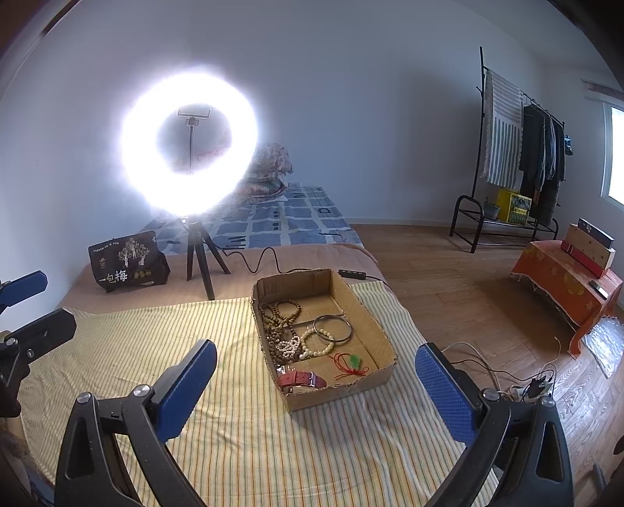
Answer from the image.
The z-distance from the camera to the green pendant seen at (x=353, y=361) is 0.354 metres.
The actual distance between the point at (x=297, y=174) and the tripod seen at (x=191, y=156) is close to 1.350 metres.
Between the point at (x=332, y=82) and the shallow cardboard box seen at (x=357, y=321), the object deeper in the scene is the point at (x=332, y=82).
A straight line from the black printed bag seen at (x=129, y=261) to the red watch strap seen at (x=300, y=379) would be 0.530 metres long.
